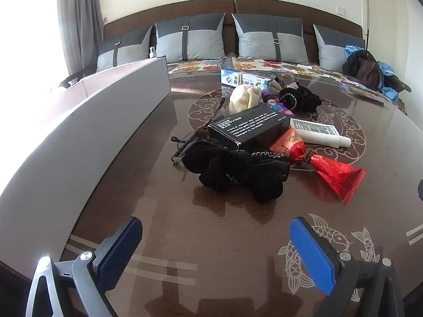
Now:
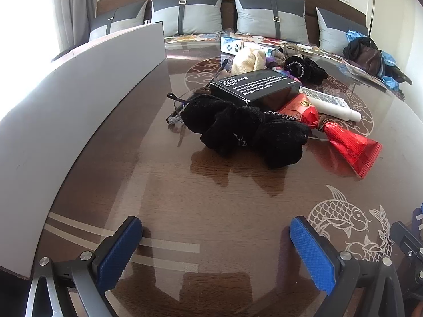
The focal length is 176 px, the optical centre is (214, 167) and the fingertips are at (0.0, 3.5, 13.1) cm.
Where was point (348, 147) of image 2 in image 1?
[331, 177]
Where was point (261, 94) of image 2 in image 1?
[252, 135]
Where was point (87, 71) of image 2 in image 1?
[100, 112]
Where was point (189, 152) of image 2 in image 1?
[192, 187]
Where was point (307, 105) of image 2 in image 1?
[295, 140]
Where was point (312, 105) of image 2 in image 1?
[300, 140]
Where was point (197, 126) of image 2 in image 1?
[196, 168]
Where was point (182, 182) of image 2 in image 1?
[184, 214]
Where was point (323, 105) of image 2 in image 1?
[314, 136]
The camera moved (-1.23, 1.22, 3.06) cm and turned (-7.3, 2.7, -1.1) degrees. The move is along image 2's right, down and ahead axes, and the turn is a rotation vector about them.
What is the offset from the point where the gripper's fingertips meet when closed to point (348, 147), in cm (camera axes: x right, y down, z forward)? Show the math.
Match in image 1: (331, 177)
Lens distortion: too large to triangulate
Estimated depth ≈ 13.7 cm
Right of the camera ≈ 13.3 cm
Down from the camera ≈ -2.0 cm
From the fingertips = (right, down, depth) - fingertips = (13.3, -2.0, 13.7) - (0.0, 3.5, 13.1) = (13.3, -5.5, 0.6) cm
Between the fingers? no
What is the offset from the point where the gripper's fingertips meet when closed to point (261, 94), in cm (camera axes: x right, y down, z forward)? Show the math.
Match in image 1: (252, 135)
Lens distortion: too large to triangulate
Estimated depth ≈ 16.1 cm
Right of the camera ≈ 4.7 cm
Down from the camera ≈ -7.3 cm
From the fingertips = (right, down, depth) - fingertips = (4.7, -7.3, 16.1) - (0.0, 3.5, 13.1) = (4.7, -10.8, 3.0) cm
Between the fingers? no
